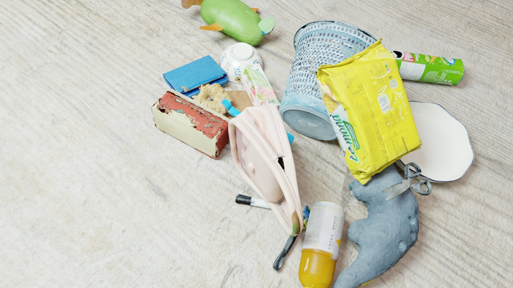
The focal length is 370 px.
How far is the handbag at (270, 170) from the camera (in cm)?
69.1
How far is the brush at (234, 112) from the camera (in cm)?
82.7
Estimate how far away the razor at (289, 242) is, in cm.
72.6
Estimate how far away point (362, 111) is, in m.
0.681
